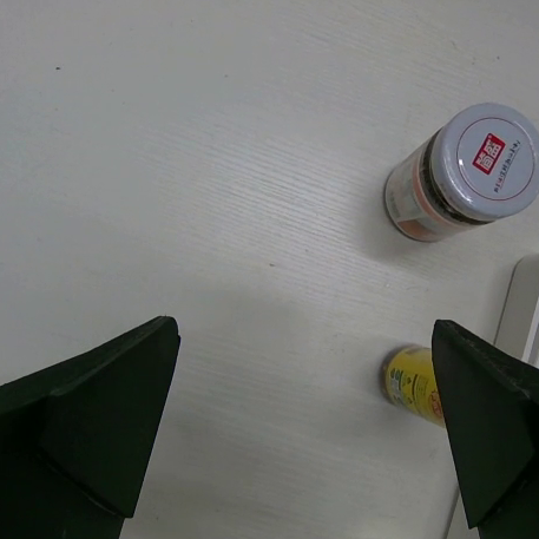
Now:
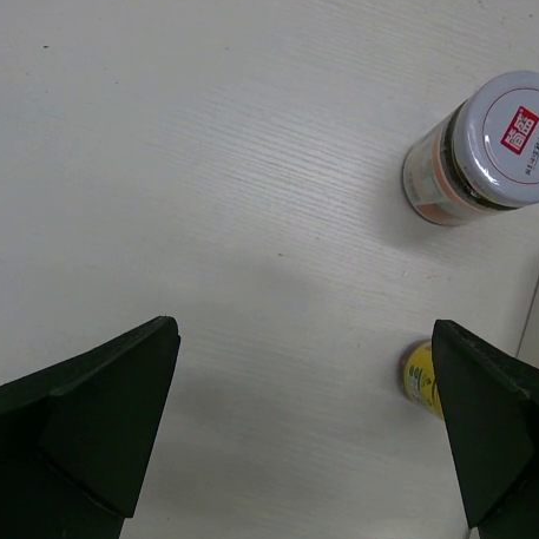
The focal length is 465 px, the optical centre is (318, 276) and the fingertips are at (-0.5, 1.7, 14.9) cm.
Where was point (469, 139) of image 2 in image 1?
[445, 160]
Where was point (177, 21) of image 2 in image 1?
[180, 49]
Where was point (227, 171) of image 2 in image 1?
[223, 187]
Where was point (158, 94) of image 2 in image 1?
[160, 114]
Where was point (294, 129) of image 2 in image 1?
[286, 150]
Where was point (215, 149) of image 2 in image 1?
[212, 166]
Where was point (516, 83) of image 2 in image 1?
[485, 113]
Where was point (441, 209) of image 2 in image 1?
[420, 224]
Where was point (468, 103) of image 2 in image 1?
[444, 129]
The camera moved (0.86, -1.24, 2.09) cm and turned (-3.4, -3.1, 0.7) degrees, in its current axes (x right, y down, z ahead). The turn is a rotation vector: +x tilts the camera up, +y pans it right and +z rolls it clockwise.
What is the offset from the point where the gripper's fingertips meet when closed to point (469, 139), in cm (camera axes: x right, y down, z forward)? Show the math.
In image 1: (445, 160)
Lens distortion: small
Corrected for the turn = (445, 160) rotated by (3.4, 3.1, -0.7) degrees = (473, 126)
Shift in y = 126 - 139 = -13 px
Pixels from centre = 126 - 276 = -150 px
Depth = (focal length * move down - pixels from centre * move ahead) / shift = (465 * (-1.24) - (-150) * 2.09) / (-13) = (-576.6 - (-313.5)) / (-13) = -263.1 / (-13) = 20.2 cm
Right of the camera = (x - centre x) * depth / focal length = (469 - 318) * 20.2 / 465 = 6.6 cm
Down from the camera = (y - centre y) * depth / focal length = (139 - 276) * 20.2 / 465 = -6.0 cm
Offset = (right, down, depth) - fingertips = (6.6, -6.0, 20.2) - (-0.5, 1.7, 14.9) = (7.1, -7.7, 5.3) cm
Is that point where the fingertips would close? no
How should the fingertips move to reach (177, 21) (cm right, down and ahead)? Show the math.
In image 1: (180, 49)
Lens distortion: small
Corrected for the turn = (180, 49) rotated by (3.4, 3.1, -0.7) degrees = (200, 19)
Shift in x = 200 - 177 = 23 px
Pixels from centre = 200 - 318 = -118 px
Depth = (focal length * move right - pixels from centre * move ahead) / shift = (465 * 0.86 - (-118) * 2.09) / 23 = (399.9 - (-246.62)) / 23 = 646.52 / 23 = 28.1 cm
Right of the camera ~ -8.7 cm
Down from the camera ~ -15.6 cm
Offset = (right, down, depth) - fingertips = (-8.7, -15.6, 28.1) - (-0.5, 1.7, 14.9) = (-8.2, -17.3, 13.2) cm
Is that point where the fingertips would close? no
